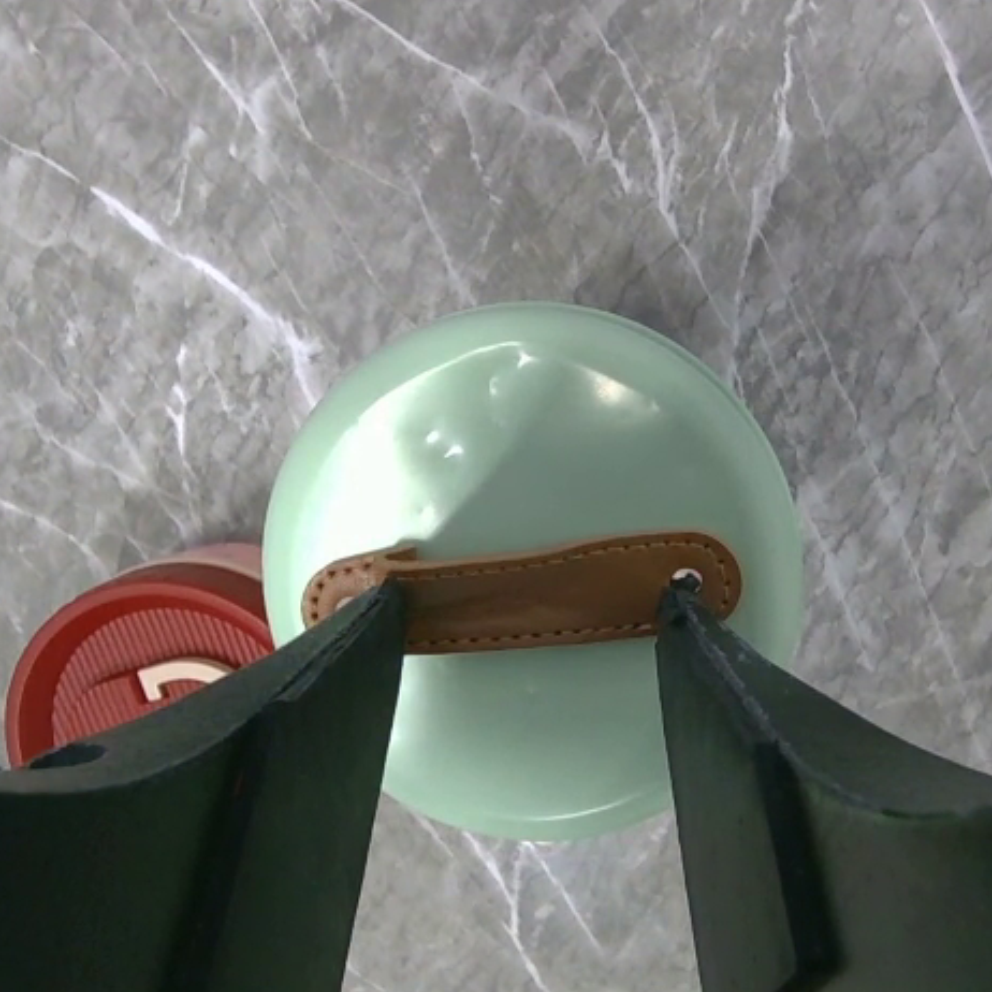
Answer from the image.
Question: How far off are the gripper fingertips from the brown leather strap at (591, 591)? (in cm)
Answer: 1.1 centimetres

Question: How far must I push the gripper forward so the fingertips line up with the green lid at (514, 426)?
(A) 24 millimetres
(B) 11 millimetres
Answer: A

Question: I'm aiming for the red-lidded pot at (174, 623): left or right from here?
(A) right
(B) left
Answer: B

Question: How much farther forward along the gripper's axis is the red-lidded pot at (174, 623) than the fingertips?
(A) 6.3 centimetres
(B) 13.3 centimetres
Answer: A

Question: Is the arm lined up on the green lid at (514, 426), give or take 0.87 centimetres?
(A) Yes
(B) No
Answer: B

